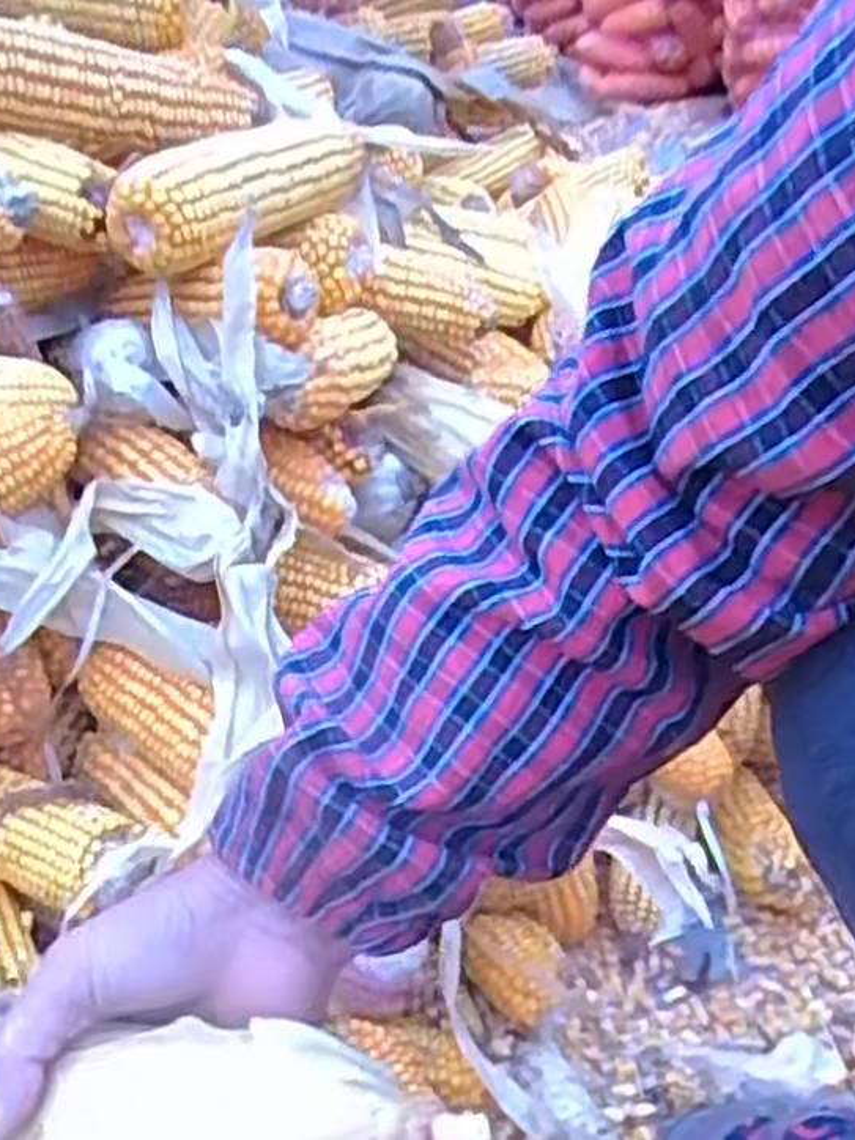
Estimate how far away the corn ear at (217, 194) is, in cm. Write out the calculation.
Edges: (105, 232), (366, 145)
Physical span ≈ 14.3 cm
Span in the image = sqrt((366 - 105)^2 + (232 - 145)^2) = 275 px
Focal length ≈ 1200 px
Depth = focal length * physical span / span in the image = 1200 * 14.3 / 275 = 62.4 cm
